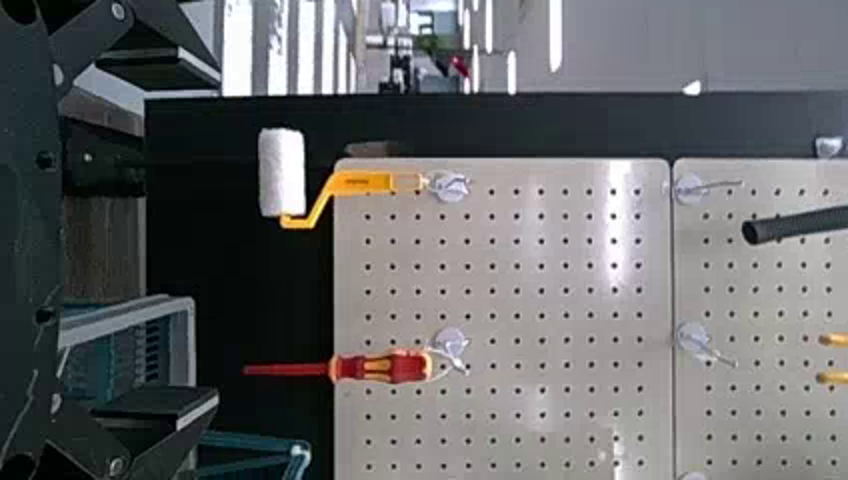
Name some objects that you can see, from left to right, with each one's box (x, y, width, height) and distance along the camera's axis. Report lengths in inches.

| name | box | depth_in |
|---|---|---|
| red screwdriver | [244, 348, 188, 36] | 16.8 |
| yellow paint roller | [258, 128, 170, 102] | 15.9 |
| beige pegboard | [334, 158, 338, 322] | 19.9 |
| metal pegboard hook | [424, 170, 46, 34] | 19.8 |
| metal pegboard hook | [426, 328, 44, 54] | 19.6 |
| beige pegboard | [674, 160, 174, 320] | 20.0 |
| metal pegboard hook | [674, 174, 70, 30] | 19.9 |
| metal pegboard hook | [676, 322, 62, 46] | 19.8 |
| black tube | [742, 206, 106, 40] | 16.9 |

